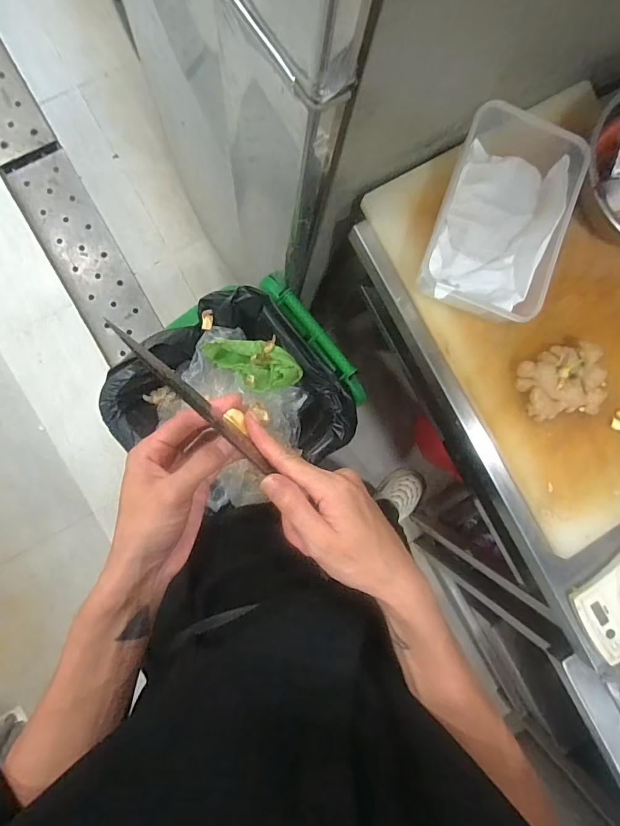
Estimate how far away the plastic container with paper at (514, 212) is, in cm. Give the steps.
Endpoints: (535, 114), (470, 312)
Physical size ≈ 28.2 cm
Size in the image = √((535 - 470)² + (312 - 114)²) = 208 px
Focal length ≈ 440 px
Distance = focal length · physical size / size in the image = 440 · 28.2 / 208 = 59.7 cm
